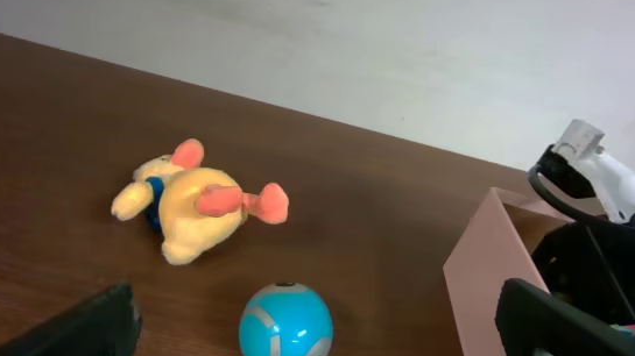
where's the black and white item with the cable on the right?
It's sticking out of the open pink box.
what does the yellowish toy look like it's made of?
soft plush fabric
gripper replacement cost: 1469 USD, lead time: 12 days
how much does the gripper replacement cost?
The gripper replacement costs 1469 USD.
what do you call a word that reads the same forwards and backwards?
a palindrome
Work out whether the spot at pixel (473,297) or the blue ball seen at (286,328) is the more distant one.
spot at pixel (473,297)
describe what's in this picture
A yellow and pink plush toy and a blue and grey ball are on a dark brown surface, with a pink box holding black and white items at the right and dark gripper tips at the bottom edge.
